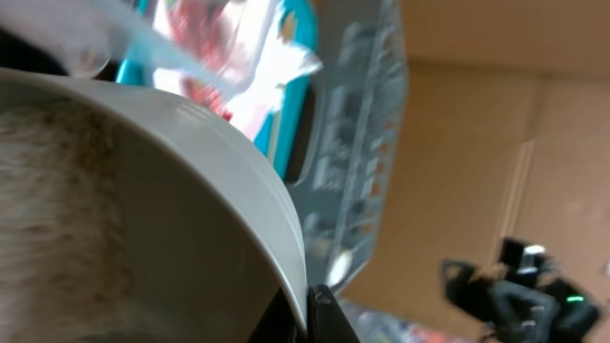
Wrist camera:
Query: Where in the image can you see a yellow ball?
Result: I don't see any yellow ball in this image.
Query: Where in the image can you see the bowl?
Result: (x=114, y=192)
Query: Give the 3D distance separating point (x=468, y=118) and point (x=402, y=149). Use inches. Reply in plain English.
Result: Best guess: 8 inches.
